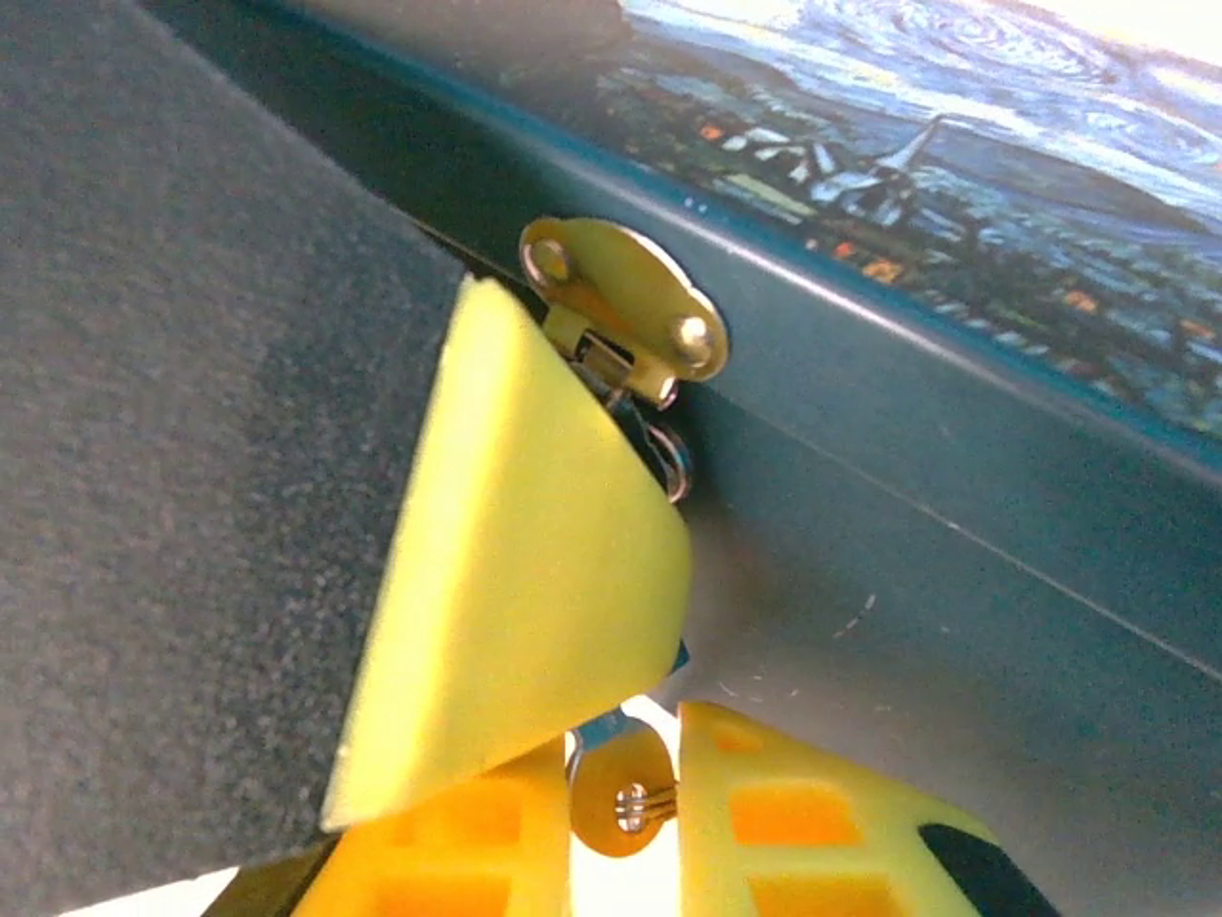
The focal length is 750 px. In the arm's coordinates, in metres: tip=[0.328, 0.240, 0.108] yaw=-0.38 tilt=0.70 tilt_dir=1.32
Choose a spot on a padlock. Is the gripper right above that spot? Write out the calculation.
Padlock: at (623, 791)
Spot straight below the gripper: (624, 743)
Offset right in the image ≈ 0.001 m
Offset up in the image ≈ -0.004 m
Image right, in the arm's axes = (cos(yaw), sin(yaw)) = (cos(-0.38), sin(-0.38)) = (0.929, -0.371)
Image up, in the arm's axes = (-sin(yaw), cos(yaw)) = (0.371, 0.929)
Move = offset right · image right + offset up · image up = 0.001 · (0.929, -0.371) + (-0.004) · (0.371, 0.929) = (-0.001, -0.004) m
Goal = tip + move = (0.328, 0.240) + (-0.001, -0.004) = (0.327, 0.236) m
Distance to move = √((-0.001)² + (-0.004)²) = 0.004 m
Lined up (within 0.02 m)? 0.004 < 0.02, so yes
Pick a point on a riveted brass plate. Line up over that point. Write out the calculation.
Riveted brass plate: at (625, 302)
Spot straight below the gripper: (624, 743)
Offset right in the image ≈ 0.004 m
Offset up in the image ≈ 0.044 m
Image right, in the arm's axes = (cos(yaw), sin(yaw)) = (cos(-0.38), sin(-0.38)) = (0.929, -0.371)
Image up, in the arm's axes = (-sin(yaw), cos(yaw)) = (0.371, 0.929)
Move = offset right · image right + offset up · image up = 0.004 · (0.929, -0.371) + 0.044 · (0.371, 0.929) = (0.020, 0.039) m
Goal = tip + move = (0.328, 0.240) + (0.020, 0.039) = (0.348, 0.279) m
Distance to move = √(0.020² + 0.039²) = 0.044 m
Lined up before moving (within 0.02 m)? 0.044 ≥ 0.02, so no
